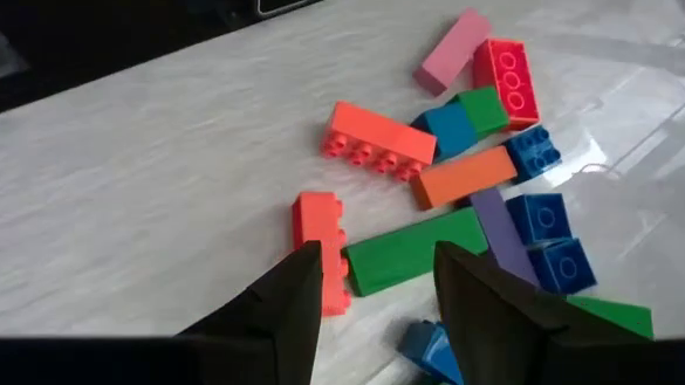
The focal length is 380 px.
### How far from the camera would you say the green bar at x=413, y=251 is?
22.9 cm

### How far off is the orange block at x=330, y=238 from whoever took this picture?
20.2 cm

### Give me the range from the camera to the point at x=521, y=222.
25.5 cm

